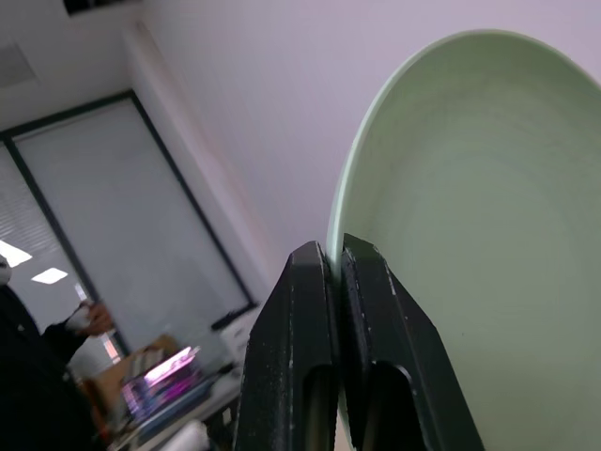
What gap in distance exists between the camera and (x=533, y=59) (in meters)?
0.139

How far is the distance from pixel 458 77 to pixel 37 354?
1153 mm

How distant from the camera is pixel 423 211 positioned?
0.128m

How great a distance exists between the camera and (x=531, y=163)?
152 millimetres

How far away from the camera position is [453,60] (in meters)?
0.123

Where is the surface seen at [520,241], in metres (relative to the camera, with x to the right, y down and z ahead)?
(0.086, 0.007, 0.143)

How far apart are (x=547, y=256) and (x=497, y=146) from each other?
1.89 inches

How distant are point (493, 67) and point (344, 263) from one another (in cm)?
10.5

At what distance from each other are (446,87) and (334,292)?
90 millimetres

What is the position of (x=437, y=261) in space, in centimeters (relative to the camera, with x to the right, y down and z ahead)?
(4.8, 1.3, 12.6)

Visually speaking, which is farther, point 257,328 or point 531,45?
point 531,45

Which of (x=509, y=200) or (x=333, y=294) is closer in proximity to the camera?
(x=333, y=294)

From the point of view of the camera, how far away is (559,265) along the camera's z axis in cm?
14.7

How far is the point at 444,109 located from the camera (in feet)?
0.429

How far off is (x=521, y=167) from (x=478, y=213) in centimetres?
3.4

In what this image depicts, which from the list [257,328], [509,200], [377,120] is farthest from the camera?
[509,200]

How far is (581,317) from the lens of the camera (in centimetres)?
14.3

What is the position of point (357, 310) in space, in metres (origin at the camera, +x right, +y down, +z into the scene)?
(0.011, 0.016, 0.069)

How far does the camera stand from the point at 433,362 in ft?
0.201

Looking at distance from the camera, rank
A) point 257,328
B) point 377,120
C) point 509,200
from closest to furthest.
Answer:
point 257,328, point 377,120, point 509,200

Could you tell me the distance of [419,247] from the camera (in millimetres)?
125

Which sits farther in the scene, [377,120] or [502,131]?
[502,131]

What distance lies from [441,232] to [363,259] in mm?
63
